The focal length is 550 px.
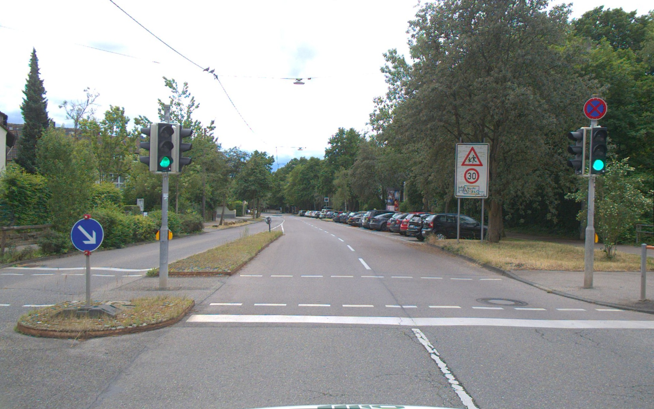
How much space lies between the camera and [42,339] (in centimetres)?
651

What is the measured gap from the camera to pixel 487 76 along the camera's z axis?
20.0 meters

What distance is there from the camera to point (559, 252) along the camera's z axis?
17418 millimetres

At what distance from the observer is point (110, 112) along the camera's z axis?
4704 cm

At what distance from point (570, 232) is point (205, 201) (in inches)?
1387

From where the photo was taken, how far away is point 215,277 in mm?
12299

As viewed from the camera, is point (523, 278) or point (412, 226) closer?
point (523, 278)

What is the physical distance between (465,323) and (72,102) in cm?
4762

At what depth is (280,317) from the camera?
7.63m

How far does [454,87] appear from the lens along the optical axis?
65.7ft

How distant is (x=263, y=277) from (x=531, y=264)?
679cm

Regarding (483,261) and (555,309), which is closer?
(555,309)

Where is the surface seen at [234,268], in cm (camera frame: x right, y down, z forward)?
(-232, 152, 1306)

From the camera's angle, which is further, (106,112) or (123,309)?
(106,112)

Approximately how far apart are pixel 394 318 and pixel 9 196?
61.4 feet

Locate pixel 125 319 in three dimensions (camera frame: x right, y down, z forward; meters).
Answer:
(-2.60, 1.41, 6.91)

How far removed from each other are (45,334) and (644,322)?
791 cm

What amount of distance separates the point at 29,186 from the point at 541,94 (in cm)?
1985

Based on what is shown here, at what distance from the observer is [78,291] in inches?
403

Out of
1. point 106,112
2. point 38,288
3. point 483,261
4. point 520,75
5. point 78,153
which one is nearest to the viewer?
point 38,288

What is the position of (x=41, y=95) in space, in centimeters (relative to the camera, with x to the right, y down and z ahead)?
(-3069, -1062, 5793)

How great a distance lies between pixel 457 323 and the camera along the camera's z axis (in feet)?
24.5

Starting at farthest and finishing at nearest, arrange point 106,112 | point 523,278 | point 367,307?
1. point 106,112
2. point 523,278
3. point 367,307
